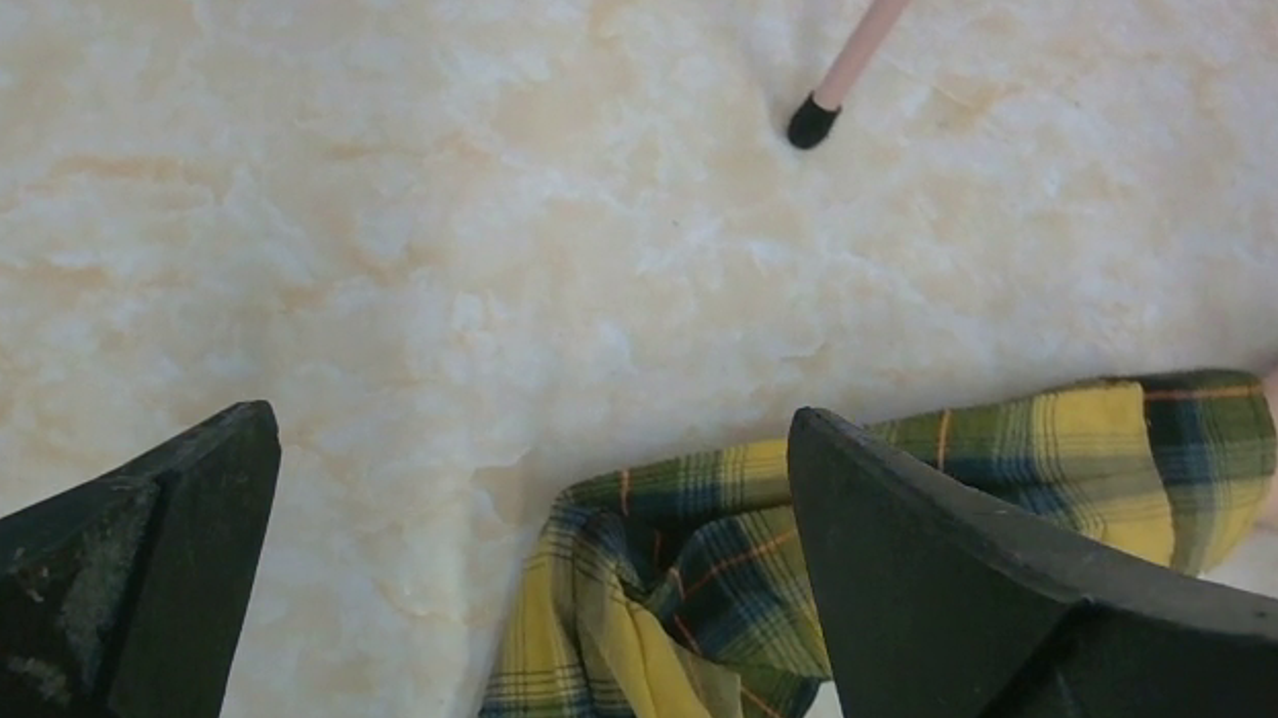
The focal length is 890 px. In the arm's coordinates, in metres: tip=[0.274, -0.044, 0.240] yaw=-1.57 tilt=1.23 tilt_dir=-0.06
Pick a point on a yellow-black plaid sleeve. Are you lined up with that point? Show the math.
Yellow-black plaid sleeve: at (659, 669)
Spot straight below the gripper: (431, 554)
Error right in the picture ≈ 0.065 m
Error up in the picture ≈ -0.041 m
Picture right, in the arm's axes = (cos(yaw), sin(yaw)) = (cos(-1.57), sin(-1.57)) = (0.001, -1.000)
Picture up, in the arm's axes = (-sin(yaw), cos(yaw)) = (1.000, 0.001)
Move = error right × picture right + error up × picture up = 0.065 × (0.001, -1.000) + (-0.041) × (1.000, 0.001) = (-0.041, -0.065) m
Goal = tip + move = (0.274, -0.044) + (-0.041, -0.065) = (0.233, -0.109) m
Distance to move = √((-0.041)² + (-0.065)²) = 0.077 m
Lined up (within 0.02 m)? 0.077 ≥ 0.02, so no
